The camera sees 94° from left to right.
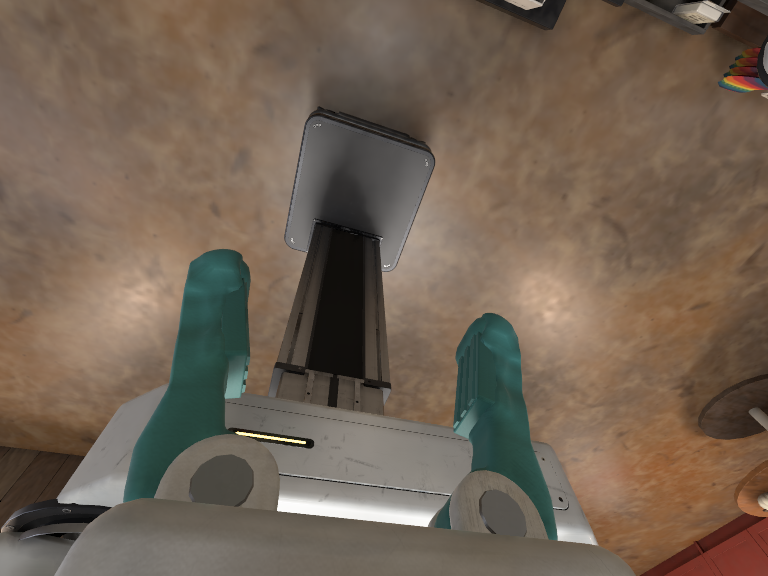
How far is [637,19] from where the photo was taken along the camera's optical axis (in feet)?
3.707

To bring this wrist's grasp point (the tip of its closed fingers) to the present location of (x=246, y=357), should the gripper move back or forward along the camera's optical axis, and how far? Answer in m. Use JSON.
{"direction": "back", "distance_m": 0.041}

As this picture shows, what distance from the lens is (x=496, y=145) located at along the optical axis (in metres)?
1.320

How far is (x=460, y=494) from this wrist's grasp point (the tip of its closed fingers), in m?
0.067

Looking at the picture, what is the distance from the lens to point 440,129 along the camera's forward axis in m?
1.281

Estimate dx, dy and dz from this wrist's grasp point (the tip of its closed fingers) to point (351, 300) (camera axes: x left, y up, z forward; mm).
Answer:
(72, -24, 759)

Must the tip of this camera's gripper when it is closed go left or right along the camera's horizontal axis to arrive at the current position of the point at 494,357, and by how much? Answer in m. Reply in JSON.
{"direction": "right", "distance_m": 0.041}

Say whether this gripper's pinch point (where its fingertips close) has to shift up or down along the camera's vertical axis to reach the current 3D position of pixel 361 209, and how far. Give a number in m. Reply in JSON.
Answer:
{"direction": "up", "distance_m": 0.262}

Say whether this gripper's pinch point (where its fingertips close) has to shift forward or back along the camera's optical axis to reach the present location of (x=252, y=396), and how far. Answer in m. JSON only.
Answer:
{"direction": "forward", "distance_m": 0.163}

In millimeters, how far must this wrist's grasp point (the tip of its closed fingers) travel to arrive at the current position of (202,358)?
56

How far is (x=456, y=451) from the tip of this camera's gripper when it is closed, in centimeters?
23.0

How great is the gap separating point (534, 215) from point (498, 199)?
17.6 cm

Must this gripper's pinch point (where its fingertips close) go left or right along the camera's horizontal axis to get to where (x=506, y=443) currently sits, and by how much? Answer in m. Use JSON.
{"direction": "right", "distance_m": 0.036}

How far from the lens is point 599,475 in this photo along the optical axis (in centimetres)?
261.6

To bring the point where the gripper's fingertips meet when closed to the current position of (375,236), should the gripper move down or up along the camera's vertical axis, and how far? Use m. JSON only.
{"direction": "up", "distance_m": 0.181}

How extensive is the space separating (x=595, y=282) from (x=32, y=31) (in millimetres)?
2246

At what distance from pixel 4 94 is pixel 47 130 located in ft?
0.444

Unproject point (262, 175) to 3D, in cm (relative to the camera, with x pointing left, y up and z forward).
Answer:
(45.2, 41.8, 134.2)

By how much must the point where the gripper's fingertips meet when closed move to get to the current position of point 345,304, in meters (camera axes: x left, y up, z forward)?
(0.085, -0.032, 0.738)

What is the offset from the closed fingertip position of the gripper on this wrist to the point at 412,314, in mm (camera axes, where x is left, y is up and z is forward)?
(-144, -120, 1609)
